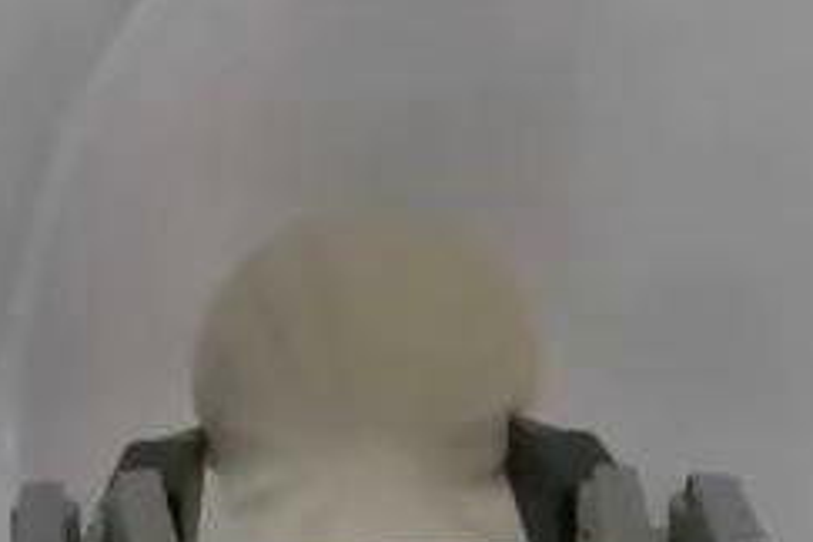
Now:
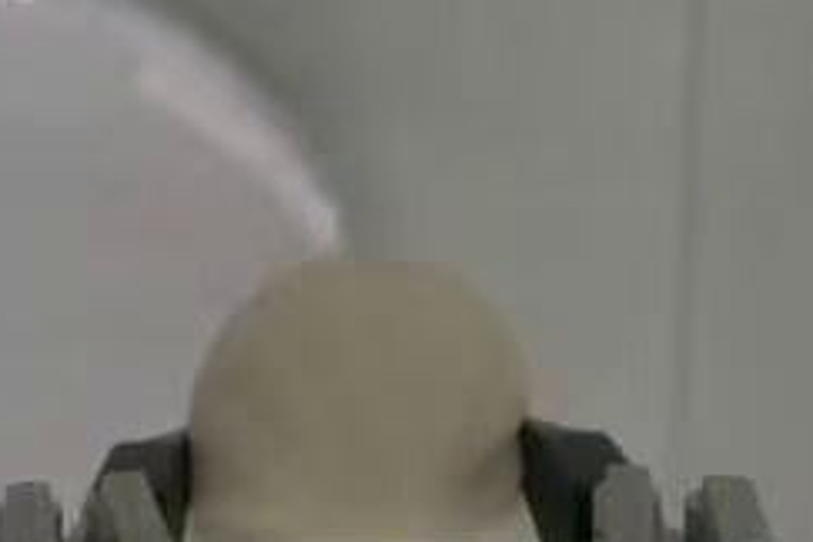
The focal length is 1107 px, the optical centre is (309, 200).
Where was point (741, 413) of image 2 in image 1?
out of view
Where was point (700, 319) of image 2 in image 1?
out of view
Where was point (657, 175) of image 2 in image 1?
out of view
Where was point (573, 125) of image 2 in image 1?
out of view
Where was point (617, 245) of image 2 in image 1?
out of view
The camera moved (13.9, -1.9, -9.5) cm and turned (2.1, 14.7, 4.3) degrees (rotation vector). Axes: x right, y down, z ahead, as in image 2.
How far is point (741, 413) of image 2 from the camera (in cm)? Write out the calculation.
In image 1: out of view, so can't triangulate
Depth by eye ≈ 50.0 cm
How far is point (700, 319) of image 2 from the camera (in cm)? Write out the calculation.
In image 1: out of view, so can't triangulate
Depth by eye ≈ 52.4 cm
